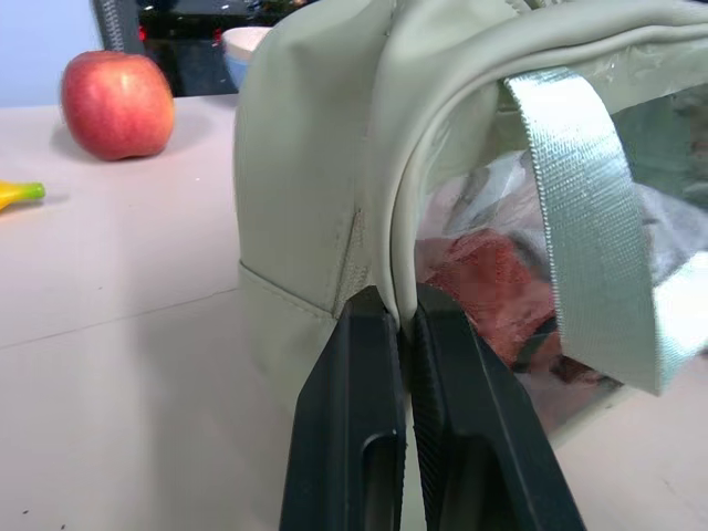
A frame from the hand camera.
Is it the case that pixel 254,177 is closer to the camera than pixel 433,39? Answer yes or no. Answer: No
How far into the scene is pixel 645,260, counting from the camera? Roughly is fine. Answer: 94 mm
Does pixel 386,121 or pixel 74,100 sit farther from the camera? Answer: Pixel 74,100
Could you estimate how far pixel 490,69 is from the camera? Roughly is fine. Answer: 84 mm
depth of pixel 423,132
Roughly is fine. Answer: 81 mm
